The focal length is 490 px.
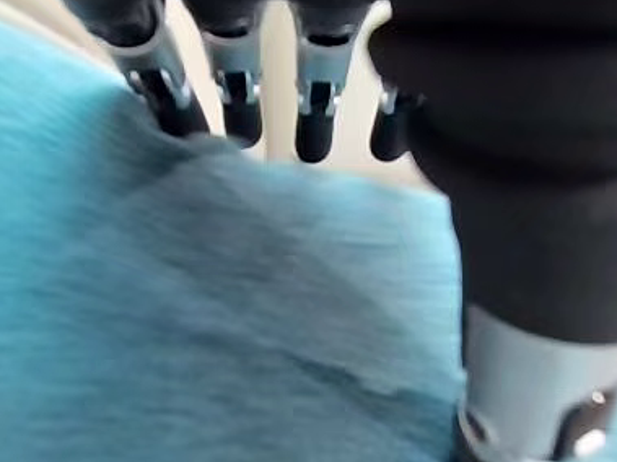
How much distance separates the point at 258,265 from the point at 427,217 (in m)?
0.055

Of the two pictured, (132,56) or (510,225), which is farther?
(132,56)

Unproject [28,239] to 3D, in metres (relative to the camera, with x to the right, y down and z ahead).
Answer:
(-0.070, 0.002, 0.123)

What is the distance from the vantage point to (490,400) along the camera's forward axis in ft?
0.296

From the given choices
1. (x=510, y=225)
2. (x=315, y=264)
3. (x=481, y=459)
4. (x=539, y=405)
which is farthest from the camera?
(x=315, y=264)

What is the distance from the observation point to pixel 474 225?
67mm

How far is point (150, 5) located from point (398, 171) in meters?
0.114

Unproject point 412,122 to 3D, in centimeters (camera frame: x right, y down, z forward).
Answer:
(1.5, -1.5, 6.9)

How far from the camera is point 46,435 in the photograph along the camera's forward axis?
0.317 ft

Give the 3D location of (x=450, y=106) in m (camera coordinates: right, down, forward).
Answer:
(0.017, -0.015, 0.058)

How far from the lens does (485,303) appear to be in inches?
2.99

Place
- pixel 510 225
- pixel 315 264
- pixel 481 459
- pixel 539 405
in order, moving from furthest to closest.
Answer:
pixel 315 264
pixel 481 459
pixel 539 405
pixel 510 225

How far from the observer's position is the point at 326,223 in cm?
14.2

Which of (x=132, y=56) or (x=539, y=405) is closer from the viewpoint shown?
(x=539, y=405)

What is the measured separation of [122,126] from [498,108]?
0.404 feet

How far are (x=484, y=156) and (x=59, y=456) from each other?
0.095 metres

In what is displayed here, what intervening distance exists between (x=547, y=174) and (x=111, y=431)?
0.306ft

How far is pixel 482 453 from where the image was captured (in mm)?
102

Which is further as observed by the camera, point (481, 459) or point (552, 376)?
point (481, 459)

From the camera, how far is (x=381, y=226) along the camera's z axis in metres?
0.144

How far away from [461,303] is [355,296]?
0.161 feet

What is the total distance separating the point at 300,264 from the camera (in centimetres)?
13.3

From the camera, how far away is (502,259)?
67mm
